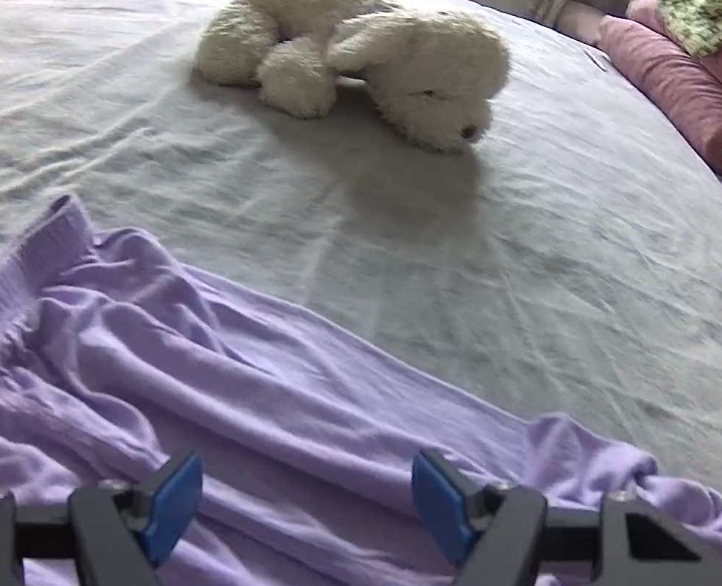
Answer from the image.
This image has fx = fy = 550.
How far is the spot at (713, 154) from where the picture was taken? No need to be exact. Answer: It's about 767 mm away.
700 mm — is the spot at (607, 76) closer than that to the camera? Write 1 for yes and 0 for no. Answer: 0
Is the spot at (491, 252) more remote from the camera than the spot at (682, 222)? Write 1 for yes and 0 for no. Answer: 0
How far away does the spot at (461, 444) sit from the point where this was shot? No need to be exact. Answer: Close to 228 mm.
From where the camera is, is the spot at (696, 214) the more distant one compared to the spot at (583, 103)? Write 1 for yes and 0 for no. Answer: 0
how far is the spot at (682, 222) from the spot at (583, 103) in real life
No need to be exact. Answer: Roughly 320 mm.
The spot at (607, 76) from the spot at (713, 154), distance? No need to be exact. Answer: Approximately 348 mm.
